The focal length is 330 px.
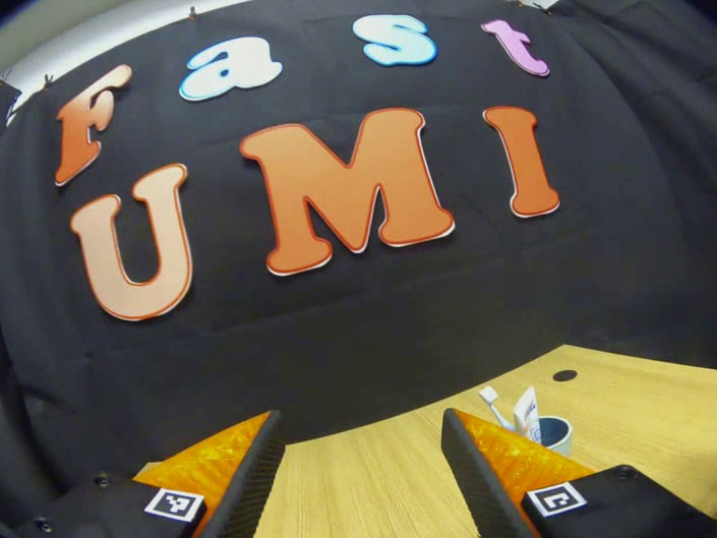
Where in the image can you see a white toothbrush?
(489, 399)

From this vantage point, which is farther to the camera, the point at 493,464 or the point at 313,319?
the point at 313,319

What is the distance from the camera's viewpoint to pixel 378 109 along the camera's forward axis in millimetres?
560

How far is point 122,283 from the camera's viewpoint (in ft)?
1.607

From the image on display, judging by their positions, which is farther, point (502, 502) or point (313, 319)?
point (313, 319)

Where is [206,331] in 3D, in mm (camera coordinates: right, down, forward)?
(-261, 118, 507)

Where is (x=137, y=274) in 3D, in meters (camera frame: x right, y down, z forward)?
(-0.403, 0.003, 0.497)

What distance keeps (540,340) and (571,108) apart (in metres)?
0.681

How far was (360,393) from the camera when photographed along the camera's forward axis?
1.799 feet

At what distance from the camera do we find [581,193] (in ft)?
2.045

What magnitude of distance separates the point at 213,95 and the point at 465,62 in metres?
0.557

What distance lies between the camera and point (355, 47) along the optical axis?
55.3 centimetres

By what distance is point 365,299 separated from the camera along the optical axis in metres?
0.547

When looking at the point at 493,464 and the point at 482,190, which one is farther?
the point at 482,190

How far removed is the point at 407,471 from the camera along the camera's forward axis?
395mm

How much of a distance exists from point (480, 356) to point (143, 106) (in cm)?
90.9

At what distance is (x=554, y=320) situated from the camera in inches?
24.10

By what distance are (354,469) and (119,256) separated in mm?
597

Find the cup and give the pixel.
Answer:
(556,435)
